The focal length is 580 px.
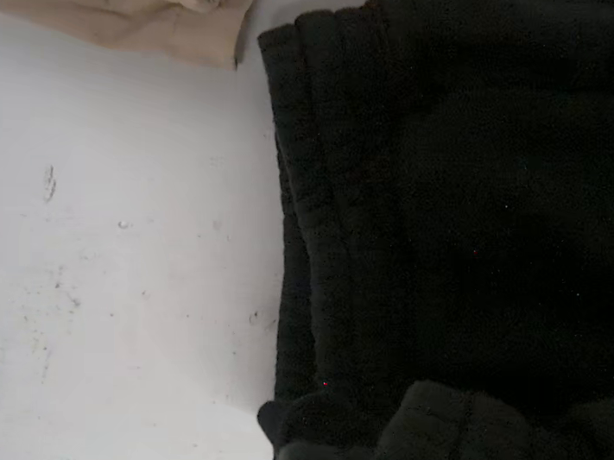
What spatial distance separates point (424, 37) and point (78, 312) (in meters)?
0.17

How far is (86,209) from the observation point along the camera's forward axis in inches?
8.99

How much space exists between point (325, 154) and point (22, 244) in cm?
12.0

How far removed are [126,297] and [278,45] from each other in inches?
4.23

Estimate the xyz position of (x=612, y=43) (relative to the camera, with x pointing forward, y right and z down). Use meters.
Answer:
(0.223, 0.119, -0.067)

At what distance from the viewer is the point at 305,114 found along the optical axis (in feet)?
0.71

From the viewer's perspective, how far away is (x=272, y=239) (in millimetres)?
234

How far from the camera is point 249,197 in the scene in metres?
0.23

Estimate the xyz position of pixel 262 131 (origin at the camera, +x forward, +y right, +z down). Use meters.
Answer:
(0.233, -0.017, -0.036)

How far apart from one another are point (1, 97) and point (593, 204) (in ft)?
0.74

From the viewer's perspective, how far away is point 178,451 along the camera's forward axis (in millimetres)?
233

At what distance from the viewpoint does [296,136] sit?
21.6 cm

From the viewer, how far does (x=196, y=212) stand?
23.2 cm

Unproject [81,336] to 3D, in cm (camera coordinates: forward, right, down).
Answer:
(22.9, -8.7, 3.9)

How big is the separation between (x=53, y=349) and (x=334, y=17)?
160 mm

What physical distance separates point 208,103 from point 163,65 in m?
0.02

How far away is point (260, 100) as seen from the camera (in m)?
0.23

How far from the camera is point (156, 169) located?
230 mm
